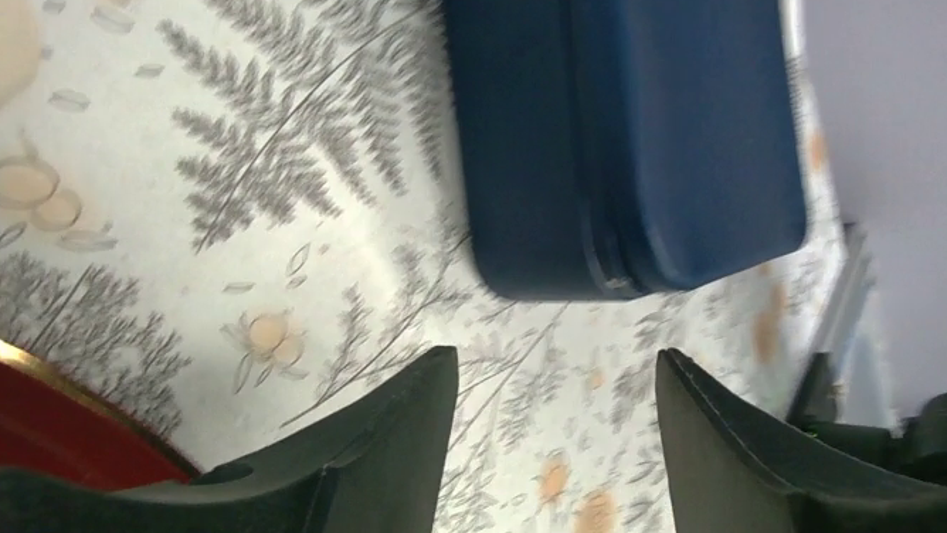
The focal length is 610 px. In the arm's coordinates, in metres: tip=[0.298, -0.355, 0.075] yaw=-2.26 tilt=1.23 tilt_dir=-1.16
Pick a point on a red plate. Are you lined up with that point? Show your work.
Red plate: at (38, 425)
Going straight down, the gripper lands at: (389, 356)
Gap right in the image ≈ -0.086 m
Gap up in the image ≈ -0.014 m
Image right, in the arm's axes = (cos(yaw), sin(yaw)) = (cos(-2.26), sin(-2.26)) = (-0.636, -0.772)
Image up, in the arm's axes = (-sin(yaw), cos(yaw)) = (0.772, -0.636)
Move = gap right × image right + gap up × image up = -0.086 × (-0.636, -0.772) + (-0.014) × (0.772, -0.636) = (0.044, 0.075) m
New position = tip + move = (0.298, -0.355) + (0.044, 0.075) = (0.342, -0.280) m
Distance to move = √(0.044² + 0.075²) = 0.087 m
Lined up (within 0.02 m)? 0.087 ≥ 0.02, so no
